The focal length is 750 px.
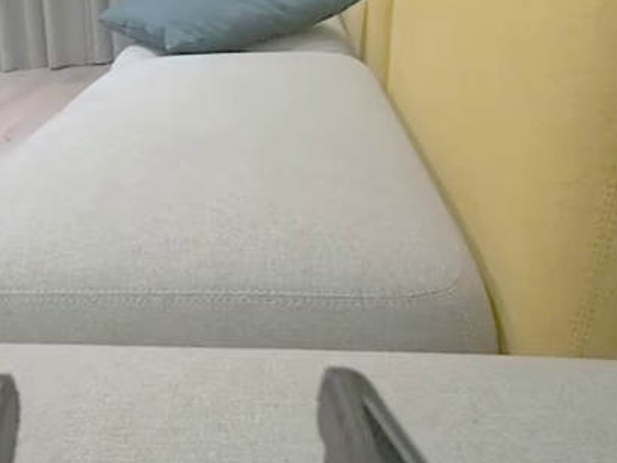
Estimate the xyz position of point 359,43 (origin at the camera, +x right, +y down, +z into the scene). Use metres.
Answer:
(0.108, -0.437, 1.891)

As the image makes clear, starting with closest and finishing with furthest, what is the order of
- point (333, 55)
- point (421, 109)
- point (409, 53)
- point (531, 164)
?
point (531, 164) → point (421, 109) → point (409, 53) → point (333, 55)

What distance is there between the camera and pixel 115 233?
66.8cm

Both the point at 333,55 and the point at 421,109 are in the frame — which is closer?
the point at 421,109

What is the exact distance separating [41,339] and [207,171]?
278 millimetres

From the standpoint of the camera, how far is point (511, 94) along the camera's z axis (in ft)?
2.342

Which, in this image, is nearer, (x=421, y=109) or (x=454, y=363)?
(x=454, y=363)

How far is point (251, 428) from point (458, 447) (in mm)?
97

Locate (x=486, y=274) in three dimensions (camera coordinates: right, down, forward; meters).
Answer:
(0.157, 0.042, 0.719)

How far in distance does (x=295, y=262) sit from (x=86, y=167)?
310 millimetres

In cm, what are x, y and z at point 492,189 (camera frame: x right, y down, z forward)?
(16.1, -3.4, 73.1)

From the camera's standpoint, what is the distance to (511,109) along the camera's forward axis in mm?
708

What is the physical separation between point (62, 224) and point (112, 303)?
11.9 centimetres

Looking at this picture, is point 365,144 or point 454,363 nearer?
point 454,363

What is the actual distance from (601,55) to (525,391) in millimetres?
246

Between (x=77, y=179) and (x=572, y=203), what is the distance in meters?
0.479

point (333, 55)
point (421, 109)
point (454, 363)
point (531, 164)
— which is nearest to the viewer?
point (454, 363)

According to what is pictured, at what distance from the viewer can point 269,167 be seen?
32.64 inches

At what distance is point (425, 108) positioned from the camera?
1093mm

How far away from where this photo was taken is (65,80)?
132.39 inches

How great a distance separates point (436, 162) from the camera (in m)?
0.980

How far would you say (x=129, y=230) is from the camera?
26.49 inches

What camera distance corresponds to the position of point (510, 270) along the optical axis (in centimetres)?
66.5
